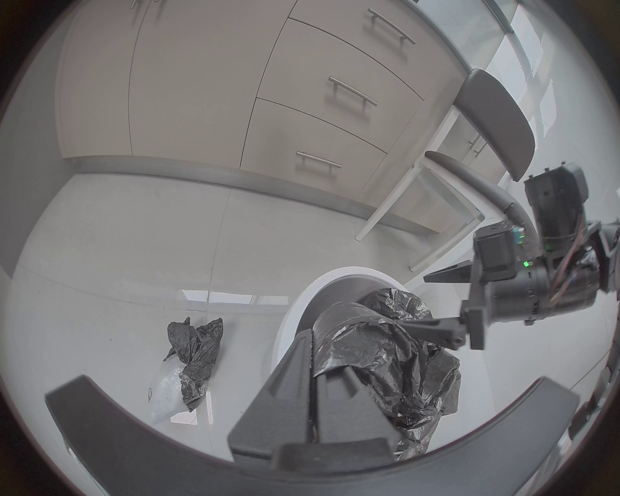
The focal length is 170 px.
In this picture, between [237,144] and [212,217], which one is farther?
[212,217]

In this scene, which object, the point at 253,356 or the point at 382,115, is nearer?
the point at 253,356

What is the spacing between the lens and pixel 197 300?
31.4 cm

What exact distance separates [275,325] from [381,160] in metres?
0.616

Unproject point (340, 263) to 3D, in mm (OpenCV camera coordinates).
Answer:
(105, 51, 566)

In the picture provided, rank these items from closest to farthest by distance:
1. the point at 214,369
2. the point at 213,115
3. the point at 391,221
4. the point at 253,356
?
1. the point at 214,369
2. the point at 253,356
3. the point at 213,115
4. the point at 391,221

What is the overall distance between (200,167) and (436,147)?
2.477 feet

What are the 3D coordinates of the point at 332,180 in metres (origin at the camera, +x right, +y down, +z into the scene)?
(0.083, -0.245, 0.575)

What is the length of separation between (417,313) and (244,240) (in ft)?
1.452

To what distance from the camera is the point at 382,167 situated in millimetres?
548

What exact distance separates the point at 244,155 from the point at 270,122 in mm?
125

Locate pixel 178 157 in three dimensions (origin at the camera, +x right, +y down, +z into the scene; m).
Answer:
(-0.401, -0.280, 0.390)

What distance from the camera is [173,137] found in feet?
1.110

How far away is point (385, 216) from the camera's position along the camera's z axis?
0.833 metres

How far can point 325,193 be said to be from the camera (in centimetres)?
67.3

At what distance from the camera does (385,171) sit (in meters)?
0.564

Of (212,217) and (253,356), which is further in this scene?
(212,217)

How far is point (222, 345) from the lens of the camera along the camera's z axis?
0.930 ft

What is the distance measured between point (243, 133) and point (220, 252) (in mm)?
337

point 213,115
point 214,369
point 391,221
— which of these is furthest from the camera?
point 391,221

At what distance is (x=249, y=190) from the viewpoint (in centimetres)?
60.8

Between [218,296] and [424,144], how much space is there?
807 millimetres
